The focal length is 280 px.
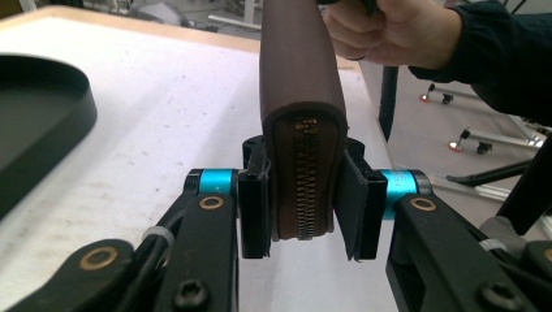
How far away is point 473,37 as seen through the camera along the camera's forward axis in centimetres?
25.2

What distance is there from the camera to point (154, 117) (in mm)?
280

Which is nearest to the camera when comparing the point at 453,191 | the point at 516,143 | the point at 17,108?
the point at 17,108

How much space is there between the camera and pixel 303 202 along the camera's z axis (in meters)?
0.094

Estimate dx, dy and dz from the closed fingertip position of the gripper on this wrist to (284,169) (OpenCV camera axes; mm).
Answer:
(-7, -3, -25)

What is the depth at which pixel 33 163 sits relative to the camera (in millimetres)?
192

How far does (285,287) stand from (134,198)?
12.4 centimetres

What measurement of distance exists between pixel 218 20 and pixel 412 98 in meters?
1.752

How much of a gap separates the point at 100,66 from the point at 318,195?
1.174 ft

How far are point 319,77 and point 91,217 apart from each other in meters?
0.184

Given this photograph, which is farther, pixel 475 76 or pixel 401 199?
pixel 475 76

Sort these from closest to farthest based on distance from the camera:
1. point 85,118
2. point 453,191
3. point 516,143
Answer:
point 85,118, point 453,191, point 516,143

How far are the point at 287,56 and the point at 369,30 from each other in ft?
0.570

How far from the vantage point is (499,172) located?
1.314 metres

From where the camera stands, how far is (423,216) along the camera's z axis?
67 millimetres

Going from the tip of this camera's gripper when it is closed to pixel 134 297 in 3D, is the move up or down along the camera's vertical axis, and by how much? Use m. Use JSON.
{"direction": "down", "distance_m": 0.020}

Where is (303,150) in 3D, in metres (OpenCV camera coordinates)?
(0.008, -0.002, 0.085)

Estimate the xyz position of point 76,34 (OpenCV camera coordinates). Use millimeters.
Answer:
(-289, -176, 405)

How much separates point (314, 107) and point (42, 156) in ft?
0.703

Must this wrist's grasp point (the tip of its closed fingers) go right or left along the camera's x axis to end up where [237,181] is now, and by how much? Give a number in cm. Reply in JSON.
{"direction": "left", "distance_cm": 2.1}

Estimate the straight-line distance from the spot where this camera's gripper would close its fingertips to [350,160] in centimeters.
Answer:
3.0

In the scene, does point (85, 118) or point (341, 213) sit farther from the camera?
point (85, 118)

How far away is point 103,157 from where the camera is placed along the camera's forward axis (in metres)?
0.230

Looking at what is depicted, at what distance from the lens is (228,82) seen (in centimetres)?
35.8

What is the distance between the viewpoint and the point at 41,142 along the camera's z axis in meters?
0.195

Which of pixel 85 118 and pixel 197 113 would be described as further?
pixel 197 113

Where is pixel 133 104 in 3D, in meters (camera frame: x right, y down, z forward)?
(-0.148, -0.054, 0.292)
